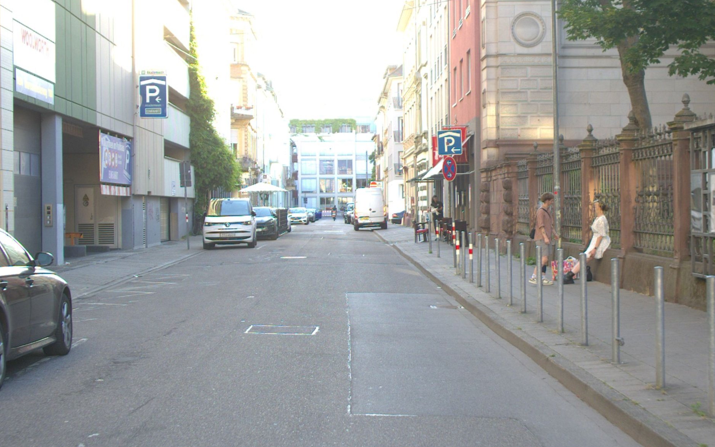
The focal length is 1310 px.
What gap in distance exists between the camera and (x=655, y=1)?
66.2ft

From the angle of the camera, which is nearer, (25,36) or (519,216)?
(25,36)

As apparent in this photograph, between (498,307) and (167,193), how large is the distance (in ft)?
112

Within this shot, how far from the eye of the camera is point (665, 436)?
333 inches

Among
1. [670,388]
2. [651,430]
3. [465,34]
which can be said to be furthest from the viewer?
[465,34]

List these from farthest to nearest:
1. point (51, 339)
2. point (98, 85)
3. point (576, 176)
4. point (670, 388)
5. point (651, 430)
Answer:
point (98, 85) > point (576, 176) > point (51, 339) > point (670, 388) > point (651, 430)

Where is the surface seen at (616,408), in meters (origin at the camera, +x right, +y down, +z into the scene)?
(1.97, 1.40, 10.01)

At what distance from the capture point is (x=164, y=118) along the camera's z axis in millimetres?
50625

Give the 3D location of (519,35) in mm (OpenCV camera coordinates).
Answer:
(4949, -5689, 40040)

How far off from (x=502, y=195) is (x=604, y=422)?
99.4 ft

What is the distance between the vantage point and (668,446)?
27.1ft

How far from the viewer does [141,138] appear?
1832 inches

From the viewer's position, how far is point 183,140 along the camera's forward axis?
190ft

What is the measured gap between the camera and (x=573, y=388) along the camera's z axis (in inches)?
462

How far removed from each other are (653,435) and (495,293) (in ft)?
44.0

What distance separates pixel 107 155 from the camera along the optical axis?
46647 millimetres

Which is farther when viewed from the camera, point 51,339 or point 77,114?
point 77,114

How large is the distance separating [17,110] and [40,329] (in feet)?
52.8

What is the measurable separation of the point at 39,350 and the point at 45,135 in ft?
71.6

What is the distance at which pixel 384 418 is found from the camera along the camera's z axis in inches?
382

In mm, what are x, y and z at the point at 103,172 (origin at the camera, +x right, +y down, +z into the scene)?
(-9050, -1817, 46663)

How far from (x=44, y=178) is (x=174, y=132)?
66.5ft

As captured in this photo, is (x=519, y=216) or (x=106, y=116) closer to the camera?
(x=519, y=216)
